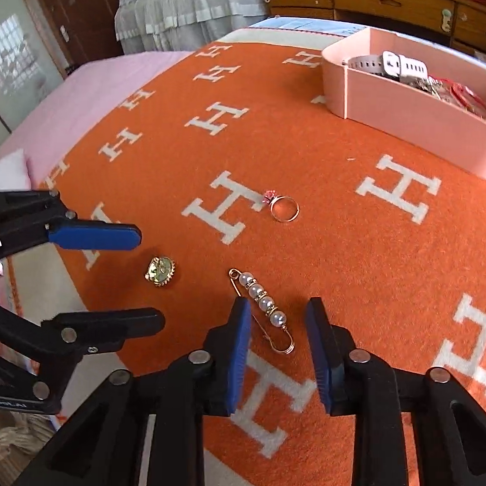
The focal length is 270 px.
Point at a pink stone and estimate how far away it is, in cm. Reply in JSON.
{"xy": [283, 205], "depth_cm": 16.4}
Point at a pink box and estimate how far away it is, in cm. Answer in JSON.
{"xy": [430, 125], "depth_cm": 15.3}
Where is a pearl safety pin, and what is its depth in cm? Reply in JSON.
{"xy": [266, 307], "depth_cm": 12.9}
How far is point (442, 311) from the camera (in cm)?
11.6
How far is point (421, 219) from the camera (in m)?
0.145
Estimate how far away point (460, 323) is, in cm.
11.1
